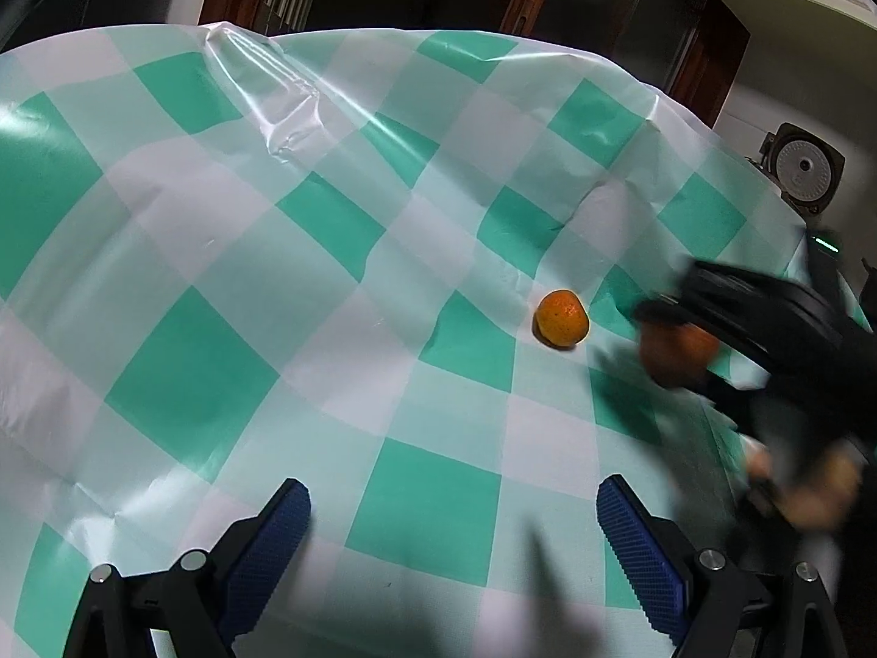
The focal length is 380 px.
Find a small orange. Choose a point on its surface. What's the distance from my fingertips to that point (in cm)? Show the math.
Where the fingertips would meet: pixel (454, 478), depth ≈ 13.1 cm
Small orange: pixel (561, 327), depth ≈ 24.7 cm
Forward = object depth - fingertip depth = 24.7 - 13.1 = 11.6 cm
Right of the fingertips ≈ 7.2 cm
Down from the fingertips ≈ -7.1 cm
Total distance = sqrt(forward^2 + right^2 + down^2) = sqrt(11.6^2 + 7.2^2 + (-7.1)^2) = 15.4 cm
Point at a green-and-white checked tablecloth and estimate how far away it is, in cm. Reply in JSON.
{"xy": [269, 267], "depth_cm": 13.6}
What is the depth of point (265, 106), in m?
0.149
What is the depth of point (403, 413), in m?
0.182
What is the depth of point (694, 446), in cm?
23.5
